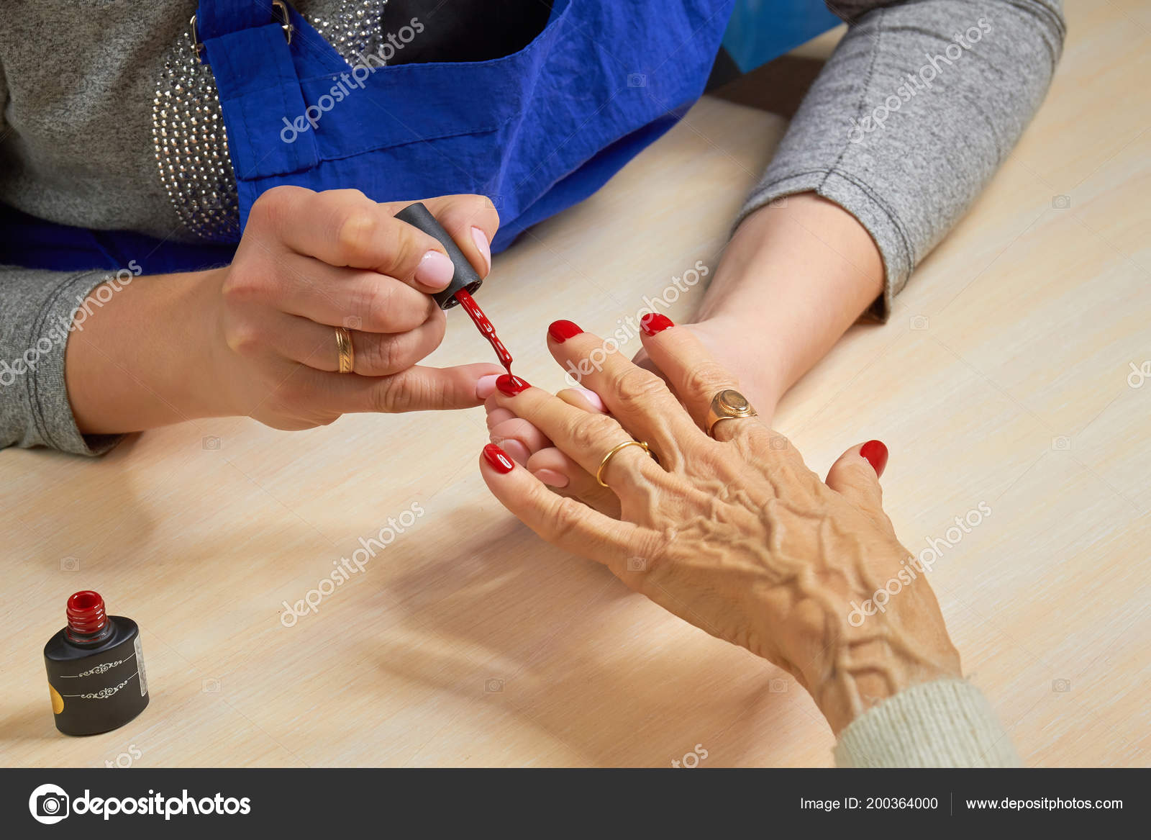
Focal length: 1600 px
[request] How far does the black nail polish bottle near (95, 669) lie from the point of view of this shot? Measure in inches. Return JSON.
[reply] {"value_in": 20.8}
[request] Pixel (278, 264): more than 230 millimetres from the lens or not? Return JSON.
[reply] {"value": true}
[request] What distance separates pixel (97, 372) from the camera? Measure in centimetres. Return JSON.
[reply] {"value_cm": 62.6}
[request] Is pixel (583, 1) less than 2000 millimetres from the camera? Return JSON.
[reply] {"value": true}
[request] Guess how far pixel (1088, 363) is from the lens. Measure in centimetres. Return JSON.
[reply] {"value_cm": 67.7}
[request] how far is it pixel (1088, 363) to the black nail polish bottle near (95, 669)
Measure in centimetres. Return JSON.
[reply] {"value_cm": 41.7}
